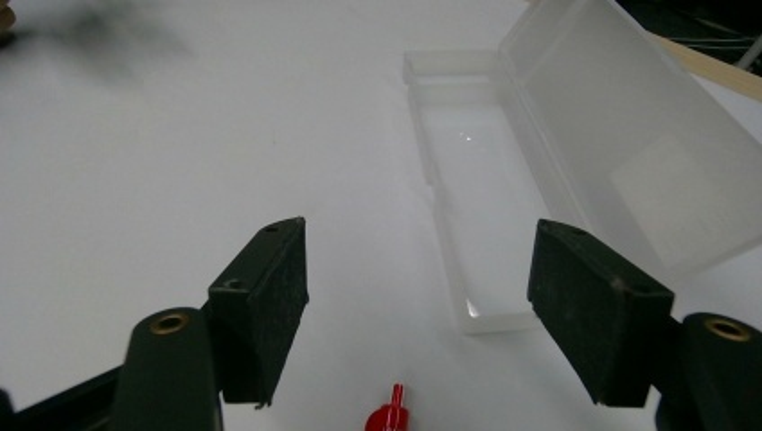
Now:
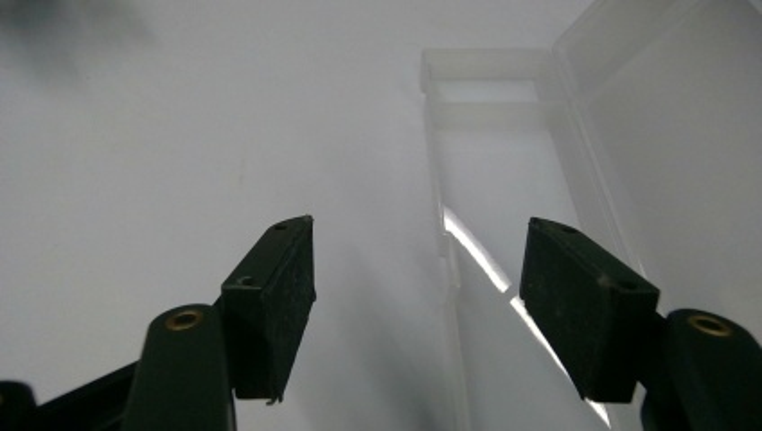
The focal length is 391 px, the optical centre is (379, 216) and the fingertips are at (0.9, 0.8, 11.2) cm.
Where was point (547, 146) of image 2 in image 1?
[501, 118]
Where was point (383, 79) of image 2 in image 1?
[375, 75]
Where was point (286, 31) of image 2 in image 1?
[295, 44]
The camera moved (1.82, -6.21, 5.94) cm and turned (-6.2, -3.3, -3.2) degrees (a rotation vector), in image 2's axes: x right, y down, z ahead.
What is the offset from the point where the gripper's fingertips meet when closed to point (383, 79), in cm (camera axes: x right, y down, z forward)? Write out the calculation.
Same point in image 1: (375, 75)
Lens distortion: small
With the camera's turn undone = (375, 75) rotated by (6.2, 3.3, 3.2) degrees = (407, 25)
Disparity in y = 25 - 79 = -54 px
Pixels from centre = 25 - 216 = -191 px
Depth = (focal length × move down - pixels from centre × move ahead) / disparity = (391 × (-6.21) - (-191) × 5.94) / (-54) = (-2428.11 - (-1134.54)) / (-54) = -1293.57 / (-54) = 24.0 cm
Right of the camera = (x - centre x) × depth / focal length = (383 - 379) × 24.0 / 391 = 0.2 cm
Down from the camera = (y - centre y) × depth / focal length = (79 - 216) × 24.0 / 391 = -8.4 cm
Offset = (right, down, depth) - fingertips = (0.2, -8.4, 24.0) - (0.9, 0.8, 11.2) = (-0.7, -9.2, 12.8) cm
If I closed now, would that point be between the fingertips? no
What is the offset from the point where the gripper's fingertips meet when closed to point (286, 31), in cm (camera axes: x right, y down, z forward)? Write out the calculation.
Same point in image 1: (295, 44)
Lens distortion: small
With the camera's turn undone = (295, 44) rotated by (6.2, 3.3, 3.2) degrees = (326, -11)
Disparity in y = -11 - 31 = -42 px
Pixels from centre = -11 - 216 = -227 px
Depth = (focal length × move down - pixels from centre × move ahead) / disparity = (391 × (-6.21) - (-227) × 5.94) / (-42) = (-2428.11 - (-1348.38)) / (-42) = -1079.73 / (-42) = 25.7 cm
Right of the camera = (x - centre x) × depth / focal length = (286 - 379) × 25.7 / 391 = -6.1 cm
Down from the camera = (y - centre y) × depth / focal length = (31 - 216) × 25.7 / 391 = -12.2 cm
Offset = (right, down, depth) - fingertips = (-6.1, -12.2, 25.7) - (0.9, 0.8, 11.2) = (-7.0, -13.0, 14.5) cm
If I closed now, would that point be between the fingertips? no
